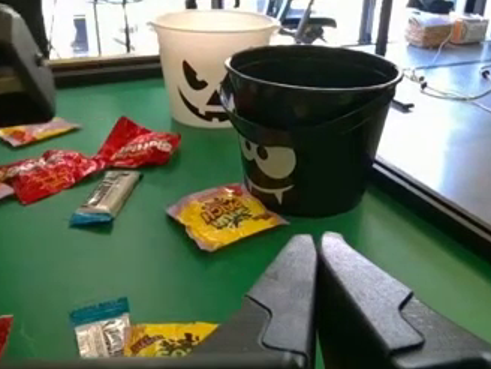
Should someone push the red squarish packet located at 136,147 leftward, as the camera sees it, to bring it within the gripper's reach?
Answer:
no
Is the red squarish packet located at 136,147 more or less of a hazard to an arm working on the left side of the view than to one on the right?
Answer:
more
